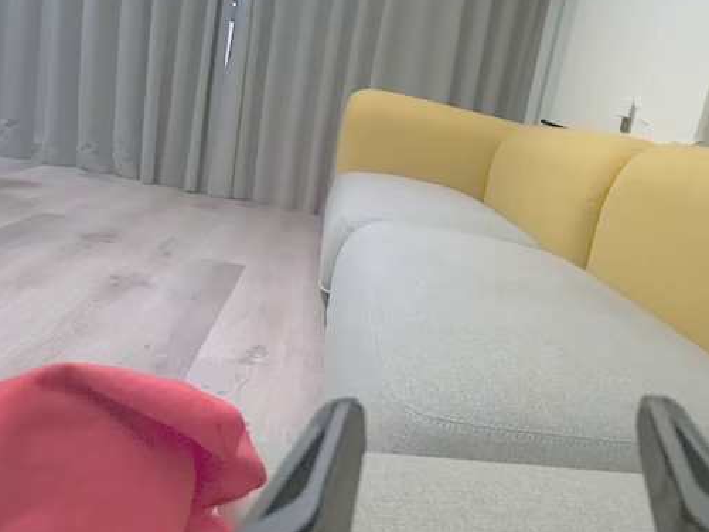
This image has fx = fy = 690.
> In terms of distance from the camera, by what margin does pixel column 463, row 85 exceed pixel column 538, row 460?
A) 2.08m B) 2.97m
B
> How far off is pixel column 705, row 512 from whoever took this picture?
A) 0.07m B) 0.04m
A
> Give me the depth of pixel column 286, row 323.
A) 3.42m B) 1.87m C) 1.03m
B
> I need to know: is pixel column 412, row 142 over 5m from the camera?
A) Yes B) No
B
